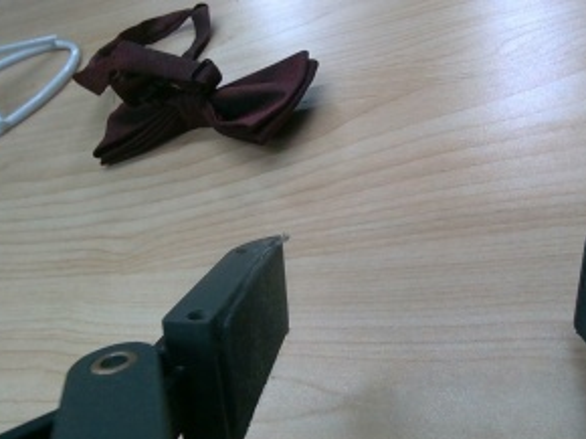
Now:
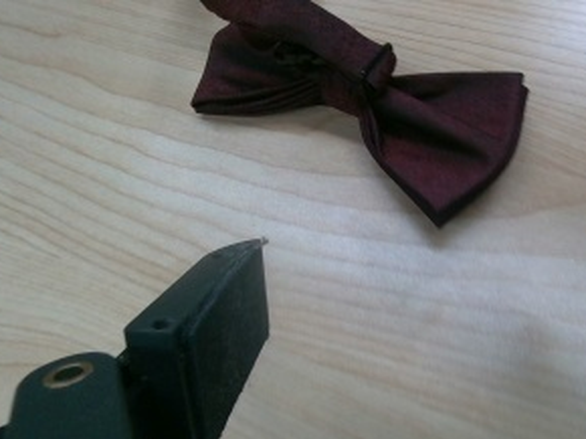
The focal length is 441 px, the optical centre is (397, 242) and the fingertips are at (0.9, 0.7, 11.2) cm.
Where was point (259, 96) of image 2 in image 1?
[138, 130]
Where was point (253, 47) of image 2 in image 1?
[132, 107]
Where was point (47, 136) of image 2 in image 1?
out of view
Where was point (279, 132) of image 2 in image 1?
[161, 155]
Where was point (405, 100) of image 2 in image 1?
[230, 89]
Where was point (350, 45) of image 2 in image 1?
[179, 64]
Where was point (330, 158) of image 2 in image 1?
[198, 154]
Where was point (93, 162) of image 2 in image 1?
[27, 222]
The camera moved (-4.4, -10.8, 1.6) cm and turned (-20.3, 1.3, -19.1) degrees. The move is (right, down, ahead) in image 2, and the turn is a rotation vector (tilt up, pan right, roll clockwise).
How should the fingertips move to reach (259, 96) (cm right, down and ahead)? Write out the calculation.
Match in image 1: (138, 130)
Lens distortion: small
With the camera's turn undone = (138, 130) rotated by (20.3, -1.3, 19.1) degrees = (158, -171)
Parallax in y = -171 - 96 = -267 px
Pixels from centre = -171 - 242 = -413 px
Depth = (focal length × move down - pixels from centre × move ahead) / parallax = (441 × (-10.8) - (-413) × 1.6) / (-267) = (-4762.8 - (-660.8)) / (-267) = -4102 / (-267) = 15.4 cm
Right of the camera = (x - centre x) × depth / focal length = (259 - 397) × 15.4 / 441 = -4.8 cm
Down from the camera = (y - centre y) × depth / focal length = (96 - 242) × 15.4 / 441 = -5.1 cm
Offset = (right, down, depth) - fingertips = (-4.8, -5.1, 15.4) - (0.9, 0.7, 11.2) = (-5.7, -5.8, 4.2) cm
Between the fingers? no
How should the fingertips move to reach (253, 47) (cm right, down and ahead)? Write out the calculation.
Match in image 1: (132, 107)
Lens distortion: small
With the camera's turn undone = (132, 107) rotated by (20.3, -1.3, 19.1) degrees = (155, -209)
Parallax in y = -209 - 47 = -256 px
Pixels from centre = -209 - 242 = -451 px
Depth = (focal length × move down - pixels from centre × move ahead) / parallax = (441 × (-10.8) - (-451) × 1.6) / (-256) = (-4762.8 - (-721.6)) / (-256) = -4041.2 / (-256) = 15.8 cm
Right of the camera = (x - centre x) × depth / focal length = (253 - 397) × 15.8 / 441 = -5.2 cm
Down from the camera = (y - centre y) × depth / focal length = (47 - 242) × 15.8 / 441 = -7.0 cm
Offset = (right, down, depth) - fingertips = (-5.2, -7.0, 15.8) - (0.9, 0.7, 11.2) = (-6.1, -7.7, 4.6) cm
Between the fingers? no
